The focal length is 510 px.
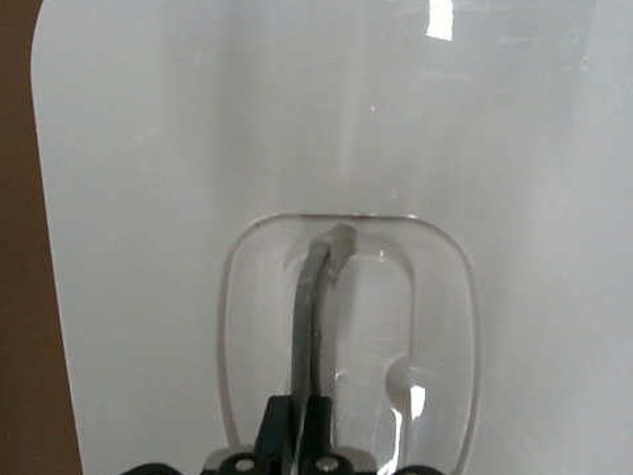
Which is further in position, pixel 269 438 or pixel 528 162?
pixel 528 162

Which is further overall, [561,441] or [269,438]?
[561,441]

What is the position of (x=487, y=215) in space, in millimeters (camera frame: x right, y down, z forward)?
(73, -9, 215)

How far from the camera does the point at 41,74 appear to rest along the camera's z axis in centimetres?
24.4

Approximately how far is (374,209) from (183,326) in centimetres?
11.1

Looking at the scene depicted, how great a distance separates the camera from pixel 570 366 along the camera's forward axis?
0.22m

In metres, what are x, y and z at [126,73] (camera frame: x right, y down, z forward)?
(-0.084, -0.073, 0.231)

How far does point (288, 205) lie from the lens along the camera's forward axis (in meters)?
0.23

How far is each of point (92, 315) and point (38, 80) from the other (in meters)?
0.12

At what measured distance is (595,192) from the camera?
0.20m

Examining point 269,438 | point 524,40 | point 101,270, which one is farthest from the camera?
point 101,270

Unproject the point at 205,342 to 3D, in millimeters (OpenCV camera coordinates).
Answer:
(-55, 52, 252)

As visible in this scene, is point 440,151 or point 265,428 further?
point 440,151

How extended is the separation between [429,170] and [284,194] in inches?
2.52

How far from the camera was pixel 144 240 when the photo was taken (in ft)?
0.82

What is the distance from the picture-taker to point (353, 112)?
0.696 feet

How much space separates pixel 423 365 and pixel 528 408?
0.169ft

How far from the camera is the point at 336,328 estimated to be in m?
0.23

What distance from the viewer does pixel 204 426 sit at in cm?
26.3

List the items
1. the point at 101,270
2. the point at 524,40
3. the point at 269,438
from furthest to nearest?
the point at 101,270 > the point at 524,40 > the point at 269,438

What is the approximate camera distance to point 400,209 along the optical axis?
8.79 inches

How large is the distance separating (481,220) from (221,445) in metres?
0.17

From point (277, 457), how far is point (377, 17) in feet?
0.52
